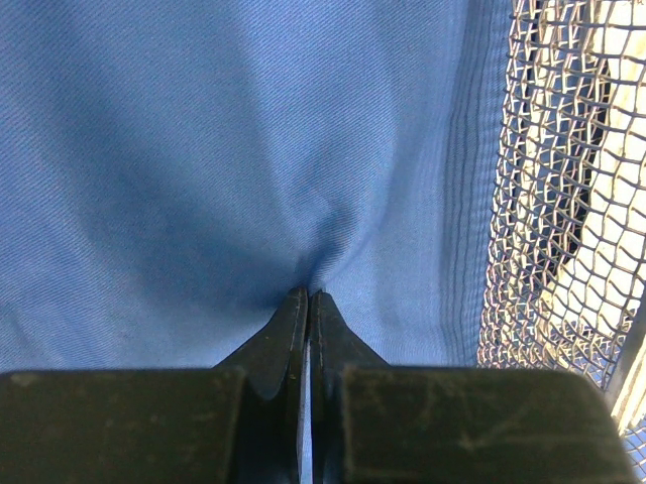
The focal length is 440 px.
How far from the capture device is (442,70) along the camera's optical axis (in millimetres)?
121

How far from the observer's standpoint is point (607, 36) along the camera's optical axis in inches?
4.83

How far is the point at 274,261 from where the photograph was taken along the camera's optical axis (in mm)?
138

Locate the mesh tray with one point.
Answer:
[541,202]

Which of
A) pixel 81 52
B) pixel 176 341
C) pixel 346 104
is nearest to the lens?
pixel 81 52

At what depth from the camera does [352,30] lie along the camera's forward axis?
0.11 meters

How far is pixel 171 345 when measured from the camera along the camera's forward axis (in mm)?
146

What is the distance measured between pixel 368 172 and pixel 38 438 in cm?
10.9

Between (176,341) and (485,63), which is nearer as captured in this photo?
(485,63)

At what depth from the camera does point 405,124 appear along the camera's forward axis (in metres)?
0.12

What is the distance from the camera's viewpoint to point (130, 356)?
0.14 meters

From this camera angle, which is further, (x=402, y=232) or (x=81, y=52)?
(x=402, y=232)

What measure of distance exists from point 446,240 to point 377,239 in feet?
0.09

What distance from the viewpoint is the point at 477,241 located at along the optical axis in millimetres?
159

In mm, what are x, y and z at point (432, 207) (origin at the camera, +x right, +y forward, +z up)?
(37, 148, 12)

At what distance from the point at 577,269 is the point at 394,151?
0.09 metres

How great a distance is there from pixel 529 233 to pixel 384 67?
83mm

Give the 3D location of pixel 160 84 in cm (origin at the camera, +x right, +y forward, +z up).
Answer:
(-3.8, 10.2, 3.8)

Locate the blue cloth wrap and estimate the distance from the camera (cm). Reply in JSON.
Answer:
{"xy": [137, 151], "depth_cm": 10.9}
